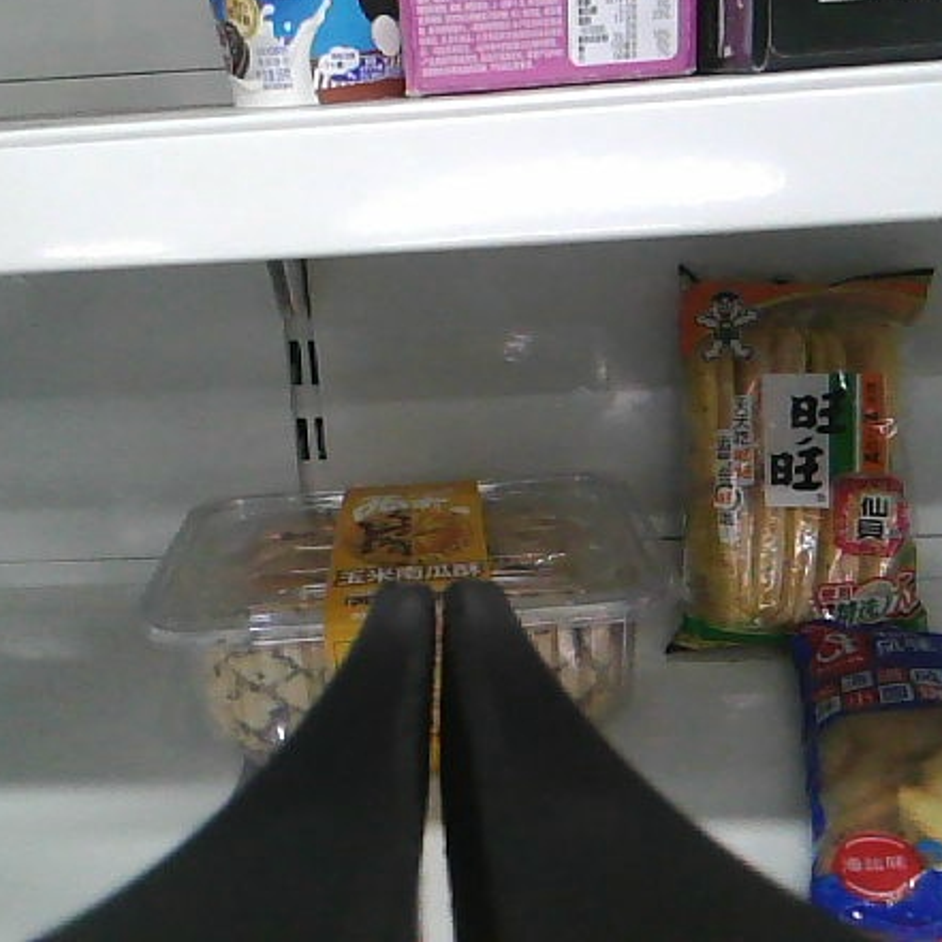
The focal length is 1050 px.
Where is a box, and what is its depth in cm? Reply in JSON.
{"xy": [614, 13], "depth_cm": 30.6}
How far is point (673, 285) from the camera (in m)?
0.607
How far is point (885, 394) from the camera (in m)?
0.556
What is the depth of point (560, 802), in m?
0.074
